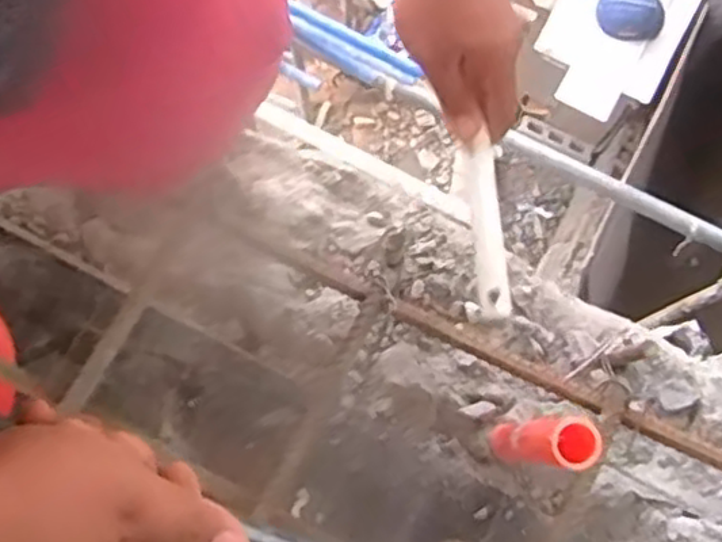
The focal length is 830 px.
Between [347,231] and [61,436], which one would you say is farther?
[347,231]

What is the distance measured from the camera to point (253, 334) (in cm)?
62.6

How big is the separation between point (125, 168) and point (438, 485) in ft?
1.11

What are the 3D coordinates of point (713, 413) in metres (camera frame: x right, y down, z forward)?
(0.260, 0.105, 0.619)

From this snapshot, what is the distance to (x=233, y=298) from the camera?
0.63 meters

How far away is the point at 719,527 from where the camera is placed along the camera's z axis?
0.60m

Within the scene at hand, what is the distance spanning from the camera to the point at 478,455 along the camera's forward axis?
2.007 ft

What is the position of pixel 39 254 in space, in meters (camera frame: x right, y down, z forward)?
(-0.233, -0.014, 0.613)

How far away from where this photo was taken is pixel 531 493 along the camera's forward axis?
1.973 feet

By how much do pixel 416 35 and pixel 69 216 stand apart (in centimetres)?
29.9

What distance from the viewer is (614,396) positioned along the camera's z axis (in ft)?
1.71

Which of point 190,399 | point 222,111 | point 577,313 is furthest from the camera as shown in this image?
point 577,313

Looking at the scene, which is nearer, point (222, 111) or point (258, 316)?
point (222, 111)

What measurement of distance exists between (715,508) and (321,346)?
1.002 feet

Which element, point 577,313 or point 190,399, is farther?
point 577,313

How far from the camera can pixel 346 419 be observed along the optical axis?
0.61 meters

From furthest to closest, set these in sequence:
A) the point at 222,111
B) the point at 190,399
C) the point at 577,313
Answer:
the point at 577,313, the point at 190,399, the point at 222,111

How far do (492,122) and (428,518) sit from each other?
0.27 m

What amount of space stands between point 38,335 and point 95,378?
0.11 meters

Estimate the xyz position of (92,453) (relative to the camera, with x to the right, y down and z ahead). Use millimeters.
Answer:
(-108, 73, 348)

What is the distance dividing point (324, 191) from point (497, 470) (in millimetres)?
244

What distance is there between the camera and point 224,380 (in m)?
0.60

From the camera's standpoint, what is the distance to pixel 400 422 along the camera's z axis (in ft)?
2.04
